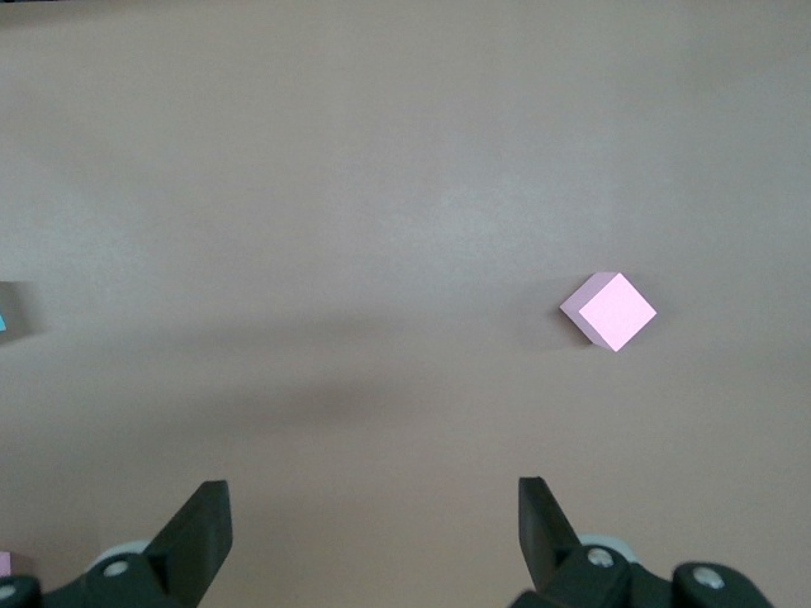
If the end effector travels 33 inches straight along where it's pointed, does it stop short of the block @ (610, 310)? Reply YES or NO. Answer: NO
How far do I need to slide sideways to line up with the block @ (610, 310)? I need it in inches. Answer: Right by 9 inches
